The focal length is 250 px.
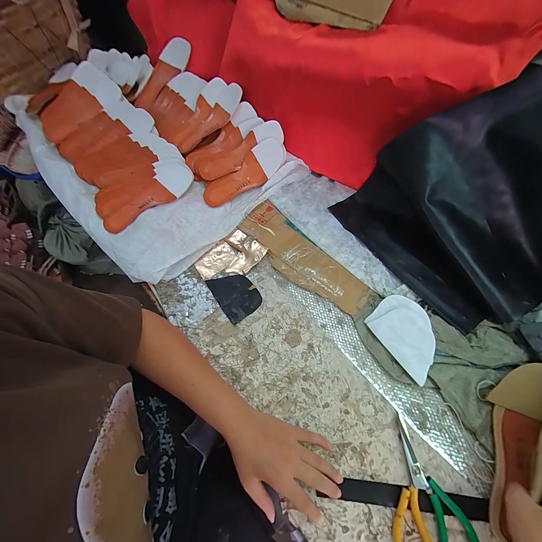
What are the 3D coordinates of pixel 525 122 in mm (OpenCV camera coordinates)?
(391, -228, 378)

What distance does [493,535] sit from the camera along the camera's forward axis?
33.4cm

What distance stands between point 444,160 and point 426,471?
0.512 m

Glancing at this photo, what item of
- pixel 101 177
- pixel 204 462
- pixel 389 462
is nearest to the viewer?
pixel 389 462

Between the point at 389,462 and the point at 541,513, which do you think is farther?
the point at 389,462

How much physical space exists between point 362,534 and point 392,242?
0.482 meters

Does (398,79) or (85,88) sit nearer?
(398,79)

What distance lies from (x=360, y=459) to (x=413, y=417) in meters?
0.111

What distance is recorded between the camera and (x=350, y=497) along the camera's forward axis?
1.152 ft

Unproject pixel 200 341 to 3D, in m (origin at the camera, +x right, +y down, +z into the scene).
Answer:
(-0.131, 0.131, 0.458)

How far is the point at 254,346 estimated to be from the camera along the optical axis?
1.492 feet

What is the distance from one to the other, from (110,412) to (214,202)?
18.97 inches

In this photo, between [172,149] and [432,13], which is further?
[172,149]

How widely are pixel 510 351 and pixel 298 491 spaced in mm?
417

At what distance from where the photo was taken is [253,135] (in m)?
0.629

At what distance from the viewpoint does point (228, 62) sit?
63.3 cm

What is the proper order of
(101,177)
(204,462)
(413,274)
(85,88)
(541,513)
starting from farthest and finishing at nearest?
(85,88), (101,177), (413,274), (204,462), (541,513)

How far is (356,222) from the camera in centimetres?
56.4

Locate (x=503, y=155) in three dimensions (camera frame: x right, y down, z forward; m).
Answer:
(0.392, -0.195, 0.416)

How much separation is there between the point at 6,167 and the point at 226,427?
130.4 cm

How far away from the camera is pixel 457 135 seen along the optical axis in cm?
41.9

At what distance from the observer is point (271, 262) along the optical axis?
1.771 ft

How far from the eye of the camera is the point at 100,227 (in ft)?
1.895
